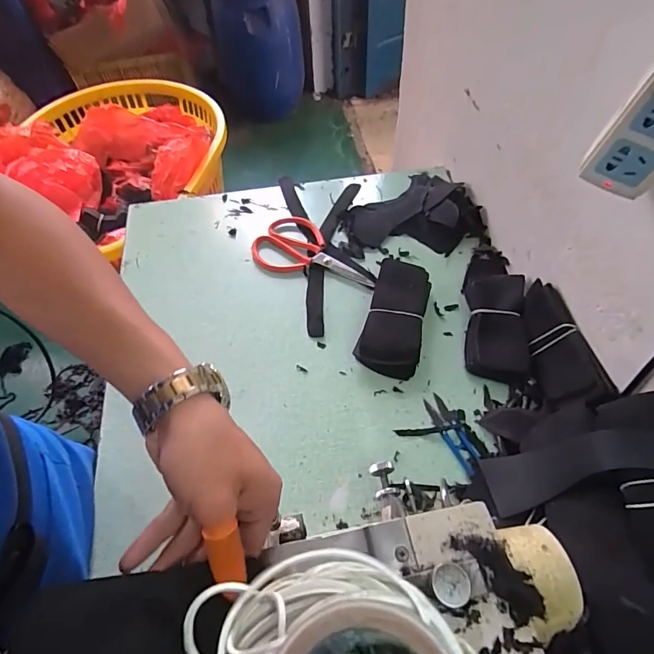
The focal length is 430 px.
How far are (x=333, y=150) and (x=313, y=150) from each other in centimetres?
9.5

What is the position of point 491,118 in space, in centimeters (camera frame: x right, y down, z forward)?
(58.5, -74.1, 151.1)

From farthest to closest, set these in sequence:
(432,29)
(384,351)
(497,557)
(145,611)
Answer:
(432,29), (384,351), (497,557), (145,611)

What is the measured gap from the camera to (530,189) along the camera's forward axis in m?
0.530

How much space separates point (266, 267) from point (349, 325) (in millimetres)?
158

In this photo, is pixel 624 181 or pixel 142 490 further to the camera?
pixel 142 490

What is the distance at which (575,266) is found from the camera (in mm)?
467

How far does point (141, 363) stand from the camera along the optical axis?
0.881 ft

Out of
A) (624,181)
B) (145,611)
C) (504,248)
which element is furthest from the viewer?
(504,248)

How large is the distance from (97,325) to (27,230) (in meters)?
0.078

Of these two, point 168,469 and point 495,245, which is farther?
point 495,245

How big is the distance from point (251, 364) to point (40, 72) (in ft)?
6.056

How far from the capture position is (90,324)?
0.278 metres

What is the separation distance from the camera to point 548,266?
503 mm

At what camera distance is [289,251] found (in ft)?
2.044

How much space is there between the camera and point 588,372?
1.470 ft

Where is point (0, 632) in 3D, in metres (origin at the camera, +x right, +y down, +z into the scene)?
(-0.180, 0.168, 0.234)

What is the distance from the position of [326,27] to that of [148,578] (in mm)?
2163

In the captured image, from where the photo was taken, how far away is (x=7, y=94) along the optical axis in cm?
158.8

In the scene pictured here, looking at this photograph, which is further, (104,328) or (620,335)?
(620,335)

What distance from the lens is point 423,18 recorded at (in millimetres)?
1182

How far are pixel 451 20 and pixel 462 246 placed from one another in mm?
877

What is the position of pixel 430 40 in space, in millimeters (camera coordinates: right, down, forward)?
(309, -855, 1271)
